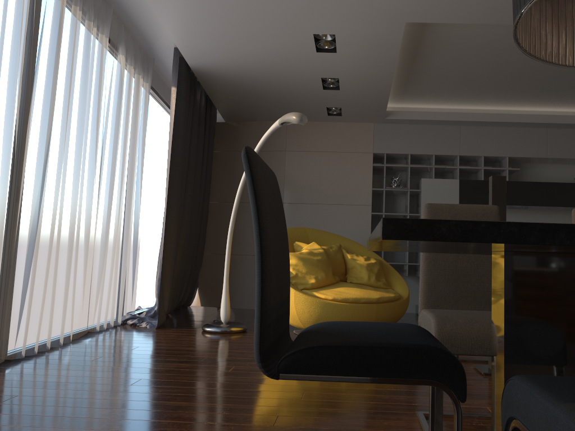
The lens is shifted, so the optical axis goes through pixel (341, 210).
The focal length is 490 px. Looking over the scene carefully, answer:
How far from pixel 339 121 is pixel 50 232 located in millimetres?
4009

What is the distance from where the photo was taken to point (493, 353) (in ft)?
4.58

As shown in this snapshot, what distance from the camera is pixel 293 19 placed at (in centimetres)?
379

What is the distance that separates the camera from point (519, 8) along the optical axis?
4.75 ft

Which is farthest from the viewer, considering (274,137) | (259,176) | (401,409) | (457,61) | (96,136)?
(274,137)

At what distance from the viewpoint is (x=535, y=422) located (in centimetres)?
77

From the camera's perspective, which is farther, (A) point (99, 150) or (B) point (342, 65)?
(B) point (342, 65)

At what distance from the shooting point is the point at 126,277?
4714mm

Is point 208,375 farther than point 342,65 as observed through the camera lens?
No

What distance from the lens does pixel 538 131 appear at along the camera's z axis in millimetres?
6488

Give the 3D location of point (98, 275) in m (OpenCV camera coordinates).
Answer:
(-2.00, 0.53, 4.05)

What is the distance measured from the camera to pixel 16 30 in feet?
9.11

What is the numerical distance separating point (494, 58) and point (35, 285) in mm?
4304

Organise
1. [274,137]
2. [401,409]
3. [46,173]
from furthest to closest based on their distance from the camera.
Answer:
[274,137]
[46,173]
[401,409]

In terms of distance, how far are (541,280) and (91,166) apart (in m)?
3.55

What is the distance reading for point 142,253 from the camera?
538cm

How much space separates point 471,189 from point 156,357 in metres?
4.49

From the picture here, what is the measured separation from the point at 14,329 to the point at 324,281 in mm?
2287

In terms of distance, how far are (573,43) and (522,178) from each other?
17.9 feet

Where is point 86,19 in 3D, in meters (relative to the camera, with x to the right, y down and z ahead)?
(-1.89, -1.42, 3.66)

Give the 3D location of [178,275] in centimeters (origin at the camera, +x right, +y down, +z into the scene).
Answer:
(-180, 71, 544)

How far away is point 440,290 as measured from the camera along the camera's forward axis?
7.30 feet

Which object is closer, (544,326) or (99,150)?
(544,326)
